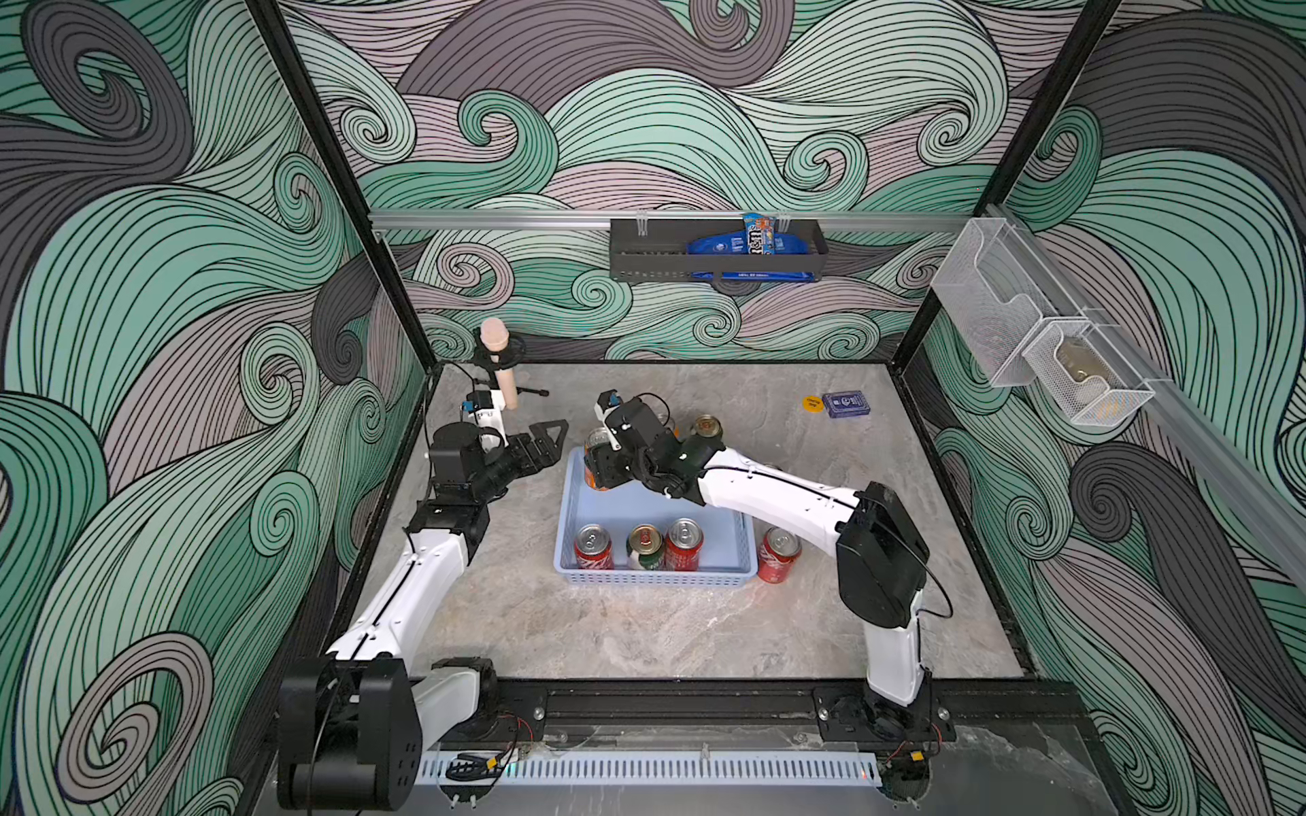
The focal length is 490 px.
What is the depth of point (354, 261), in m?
0.97
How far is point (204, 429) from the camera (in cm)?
63.5
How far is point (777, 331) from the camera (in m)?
1.22
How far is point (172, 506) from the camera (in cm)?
58.9
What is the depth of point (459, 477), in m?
0.63
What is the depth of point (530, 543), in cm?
93.1
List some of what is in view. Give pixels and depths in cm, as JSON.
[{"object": "blue playing card box", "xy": [851, 402], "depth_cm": 113.3}, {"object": "blue snack packet", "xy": [759, 234], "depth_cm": 91.9}]
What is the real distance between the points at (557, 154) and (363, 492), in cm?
75.4
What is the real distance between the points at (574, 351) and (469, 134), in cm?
52.7
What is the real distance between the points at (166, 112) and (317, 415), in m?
0.45
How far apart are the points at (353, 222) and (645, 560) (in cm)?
84.3
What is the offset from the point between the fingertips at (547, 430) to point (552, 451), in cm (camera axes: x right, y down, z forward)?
2.6, 2.7, -9.3
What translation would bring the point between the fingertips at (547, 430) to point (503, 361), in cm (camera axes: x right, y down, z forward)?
-10.1, -12.3, 9.8
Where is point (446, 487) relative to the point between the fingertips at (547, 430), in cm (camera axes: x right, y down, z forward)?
-9.2, 6.4, -19.3
